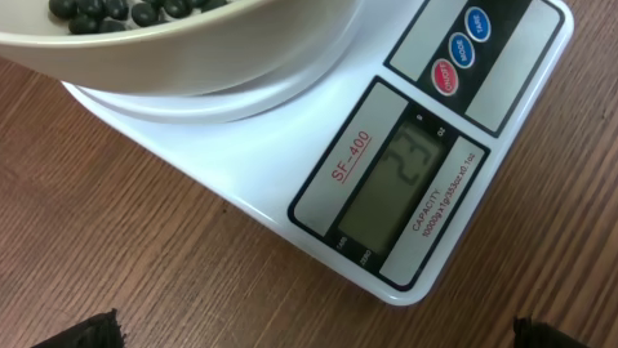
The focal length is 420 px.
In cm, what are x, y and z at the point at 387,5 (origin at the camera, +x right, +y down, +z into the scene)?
(3.3, -7.0, 17.6)

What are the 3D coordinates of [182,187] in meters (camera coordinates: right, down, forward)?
(-0.055, 0.006, 0.186)

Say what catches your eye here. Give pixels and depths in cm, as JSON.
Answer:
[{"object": "bowl", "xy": [172, 48], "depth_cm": 9.1}, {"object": "scale", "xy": [398, 184], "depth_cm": 16.3}]

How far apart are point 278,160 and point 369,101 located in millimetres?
44

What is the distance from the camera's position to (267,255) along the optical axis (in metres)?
0.177

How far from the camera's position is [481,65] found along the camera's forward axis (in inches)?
6.84

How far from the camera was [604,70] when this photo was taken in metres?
0.191

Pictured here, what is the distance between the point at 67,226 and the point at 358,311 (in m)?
0.130

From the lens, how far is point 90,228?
18.4cm

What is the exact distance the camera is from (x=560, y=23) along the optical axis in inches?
7.03

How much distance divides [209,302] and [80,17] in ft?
0.393

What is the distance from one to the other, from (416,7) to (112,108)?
129 mm

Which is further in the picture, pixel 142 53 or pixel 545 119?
pixel 545 119

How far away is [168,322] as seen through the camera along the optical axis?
17.2cm

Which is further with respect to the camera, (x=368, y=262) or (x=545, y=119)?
(x=545, y=119)

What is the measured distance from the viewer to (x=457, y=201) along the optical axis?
16.3 cm

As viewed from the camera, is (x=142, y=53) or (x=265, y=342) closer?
(x=142, y=53)

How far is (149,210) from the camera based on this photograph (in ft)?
0.605
